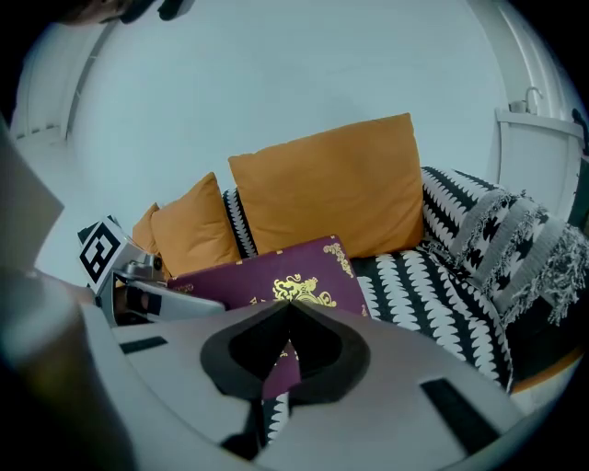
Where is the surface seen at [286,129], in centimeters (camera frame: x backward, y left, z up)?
(-42.4, 2.5, 36.6)

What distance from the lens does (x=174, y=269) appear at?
0.470m

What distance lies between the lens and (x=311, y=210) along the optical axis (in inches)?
12.97

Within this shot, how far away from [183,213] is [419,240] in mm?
743

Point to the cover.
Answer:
(276, 281)

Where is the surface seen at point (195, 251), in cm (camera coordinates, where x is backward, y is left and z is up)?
(-41.9, 34.0, -6.7)

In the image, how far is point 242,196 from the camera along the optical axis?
378 millimetres

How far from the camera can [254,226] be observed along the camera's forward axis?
399mm

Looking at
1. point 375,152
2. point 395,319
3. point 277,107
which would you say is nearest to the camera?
point 395,319

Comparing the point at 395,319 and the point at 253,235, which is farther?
the point at 253,235

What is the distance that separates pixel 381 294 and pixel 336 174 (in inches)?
11.27

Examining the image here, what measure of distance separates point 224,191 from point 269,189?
0.323 metres

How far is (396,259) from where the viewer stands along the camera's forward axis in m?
0.295

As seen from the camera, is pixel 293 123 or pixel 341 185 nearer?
pixel 341 185

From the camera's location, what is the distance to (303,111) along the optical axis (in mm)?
388

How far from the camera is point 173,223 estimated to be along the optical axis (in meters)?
0.422

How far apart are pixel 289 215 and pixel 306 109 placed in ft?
1.275

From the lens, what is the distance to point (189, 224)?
403mm
